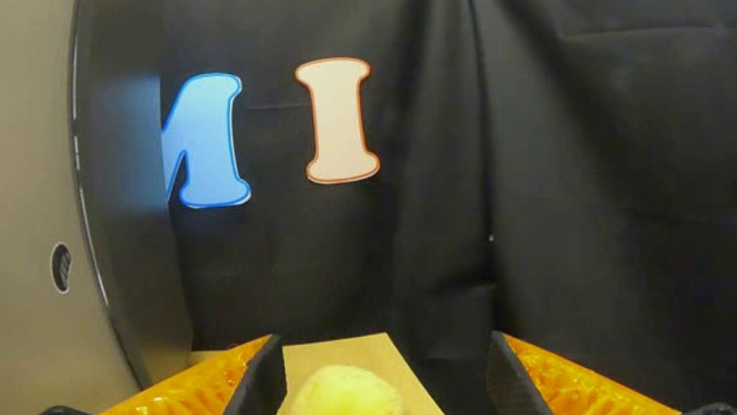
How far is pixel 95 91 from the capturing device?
30.3cm

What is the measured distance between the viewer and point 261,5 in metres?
0.779

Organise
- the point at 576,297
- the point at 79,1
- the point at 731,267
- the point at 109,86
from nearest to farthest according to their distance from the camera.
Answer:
1. the point at 79,1
2. the point at 109,86
3. the point at 731,267
4. the point at 576,297

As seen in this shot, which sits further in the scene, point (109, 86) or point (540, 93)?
point (540, 93)

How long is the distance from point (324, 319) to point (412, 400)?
345 mm

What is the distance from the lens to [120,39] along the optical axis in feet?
1.173

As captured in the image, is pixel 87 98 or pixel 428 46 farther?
pixel 428 46

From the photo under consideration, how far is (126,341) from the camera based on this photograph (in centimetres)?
34.0

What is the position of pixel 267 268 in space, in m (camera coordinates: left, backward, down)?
(0.218, -0.866, 0.151)

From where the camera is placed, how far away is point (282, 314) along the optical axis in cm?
89.5

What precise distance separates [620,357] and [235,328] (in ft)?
2.656

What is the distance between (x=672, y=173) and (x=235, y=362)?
0.699 meters

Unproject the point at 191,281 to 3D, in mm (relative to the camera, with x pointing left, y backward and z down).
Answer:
(375, -816, 185)

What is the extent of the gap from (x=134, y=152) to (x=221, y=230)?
40.0cm

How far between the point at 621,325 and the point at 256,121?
85.7 centimetres

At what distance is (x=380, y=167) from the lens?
0.911 metres

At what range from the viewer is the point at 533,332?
814mm

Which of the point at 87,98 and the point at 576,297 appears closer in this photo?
the point at 87,98

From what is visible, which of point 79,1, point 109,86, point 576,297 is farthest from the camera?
point 576,297

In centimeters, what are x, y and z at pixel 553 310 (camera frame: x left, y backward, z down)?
(-37.6, -77.5, 24.8)

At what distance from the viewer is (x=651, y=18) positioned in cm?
51.4

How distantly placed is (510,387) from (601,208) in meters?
0.677

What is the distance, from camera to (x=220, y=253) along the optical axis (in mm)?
828
